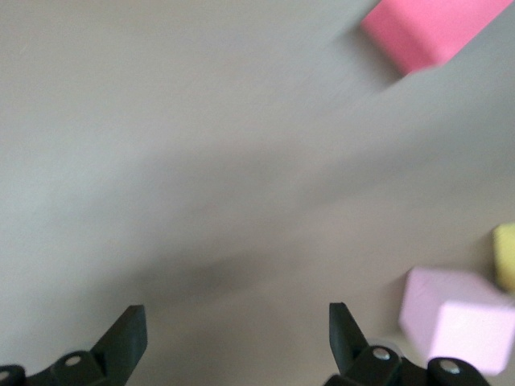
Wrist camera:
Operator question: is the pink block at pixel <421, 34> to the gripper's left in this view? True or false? False
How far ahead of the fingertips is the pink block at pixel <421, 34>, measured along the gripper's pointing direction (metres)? 0.058 metres
